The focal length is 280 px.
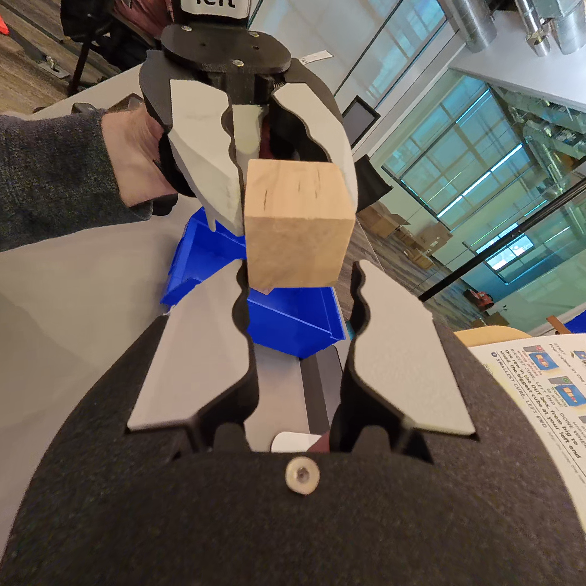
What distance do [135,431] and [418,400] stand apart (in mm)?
64

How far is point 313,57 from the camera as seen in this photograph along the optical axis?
1928mm

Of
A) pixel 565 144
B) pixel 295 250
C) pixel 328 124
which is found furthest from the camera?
pixel 565 144

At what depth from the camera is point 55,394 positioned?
0.28 m

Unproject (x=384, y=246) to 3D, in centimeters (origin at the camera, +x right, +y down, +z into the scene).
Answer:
(160.9, -80.9, 470.6)

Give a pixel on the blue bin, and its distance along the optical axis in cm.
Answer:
[292,322], 44.0 cm

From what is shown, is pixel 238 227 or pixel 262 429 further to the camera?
pixel 262 429

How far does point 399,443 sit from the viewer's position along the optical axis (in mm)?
65

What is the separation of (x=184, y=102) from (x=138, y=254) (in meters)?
0.38

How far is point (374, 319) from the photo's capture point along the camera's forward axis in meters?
0.09

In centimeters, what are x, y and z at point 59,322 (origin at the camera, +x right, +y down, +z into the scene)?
(-26.5, 3.3, 32.6)

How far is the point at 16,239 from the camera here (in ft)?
0.81

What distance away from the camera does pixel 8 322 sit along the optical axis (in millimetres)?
297

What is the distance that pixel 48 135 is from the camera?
0.22 meters

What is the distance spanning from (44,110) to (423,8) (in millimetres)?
5479

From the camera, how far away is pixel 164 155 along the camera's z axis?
0.14 metres

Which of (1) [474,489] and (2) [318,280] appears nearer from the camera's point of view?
(1) [474,489]

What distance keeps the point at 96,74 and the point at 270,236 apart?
2.95m
